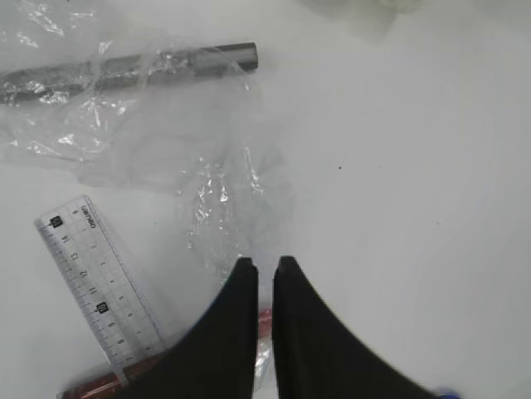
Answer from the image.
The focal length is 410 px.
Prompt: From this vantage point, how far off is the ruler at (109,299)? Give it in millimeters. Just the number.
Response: 214

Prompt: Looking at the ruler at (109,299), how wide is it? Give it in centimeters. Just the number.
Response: 3.0

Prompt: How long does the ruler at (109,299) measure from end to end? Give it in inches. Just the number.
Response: 3.5

